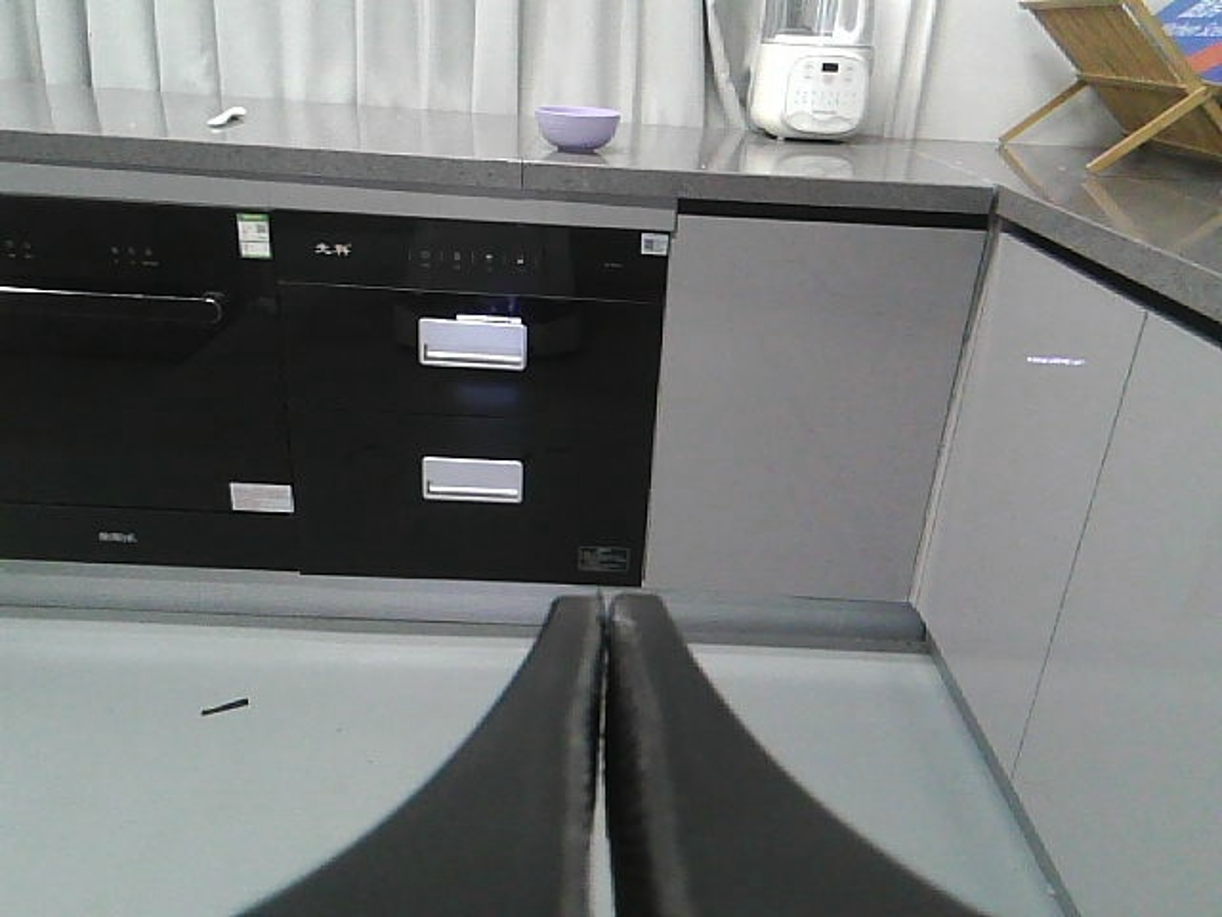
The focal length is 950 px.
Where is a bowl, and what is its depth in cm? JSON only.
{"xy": [579, 127], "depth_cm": 139.9}
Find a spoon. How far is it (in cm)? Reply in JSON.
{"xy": [226, 117], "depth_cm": 150.9}
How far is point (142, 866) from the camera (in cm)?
117.9
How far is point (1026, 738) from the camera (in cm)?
120.5
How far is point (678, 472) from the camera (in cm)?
155.1
